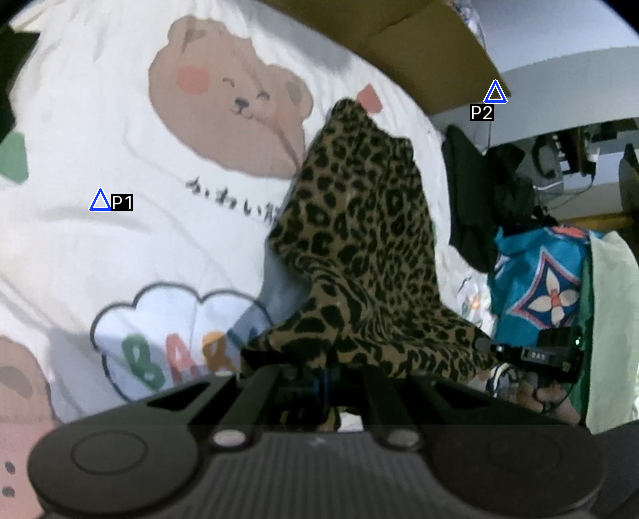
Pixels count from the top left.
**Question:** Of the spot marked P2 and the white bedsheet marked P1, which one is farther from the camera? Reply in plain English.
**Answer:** It's the spot marked P2.

